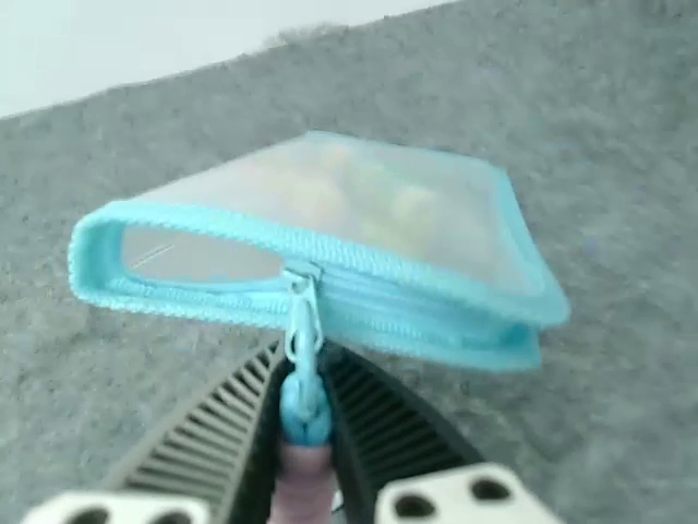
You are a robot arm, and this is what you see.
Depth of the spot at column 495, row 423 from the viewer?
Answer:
8 in
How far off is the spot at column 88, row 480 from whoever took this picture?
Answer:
8 in
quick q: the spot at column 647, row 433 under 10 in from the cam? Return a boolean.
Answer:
True
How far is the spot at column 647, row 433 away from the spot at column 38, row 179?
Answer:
14 in
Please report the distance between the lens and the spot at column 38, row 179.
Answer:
13 in
